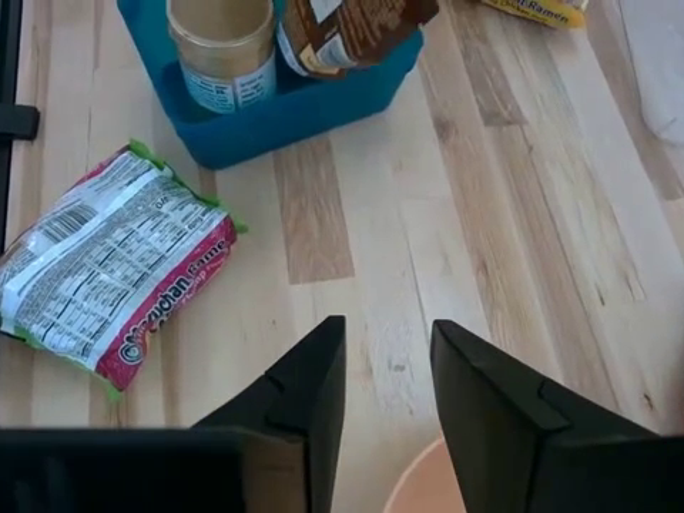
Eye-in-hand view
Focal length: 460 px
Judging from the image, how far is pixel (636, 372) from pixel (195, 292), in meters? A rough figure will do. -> Roughly 0.31 meters.
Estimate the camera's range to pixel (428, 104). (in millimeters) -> Roughly 388 millimeters.
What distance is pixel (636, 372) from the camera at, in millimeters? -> Roughly 324 millimeters.
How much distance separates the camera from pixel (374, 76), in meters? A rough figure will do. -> Roughly 0.32 meters.
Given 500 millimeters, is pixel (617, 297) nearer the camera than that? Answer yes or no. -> Yes.
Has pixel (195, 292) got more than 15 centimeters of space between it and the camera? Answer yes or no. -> Yes.
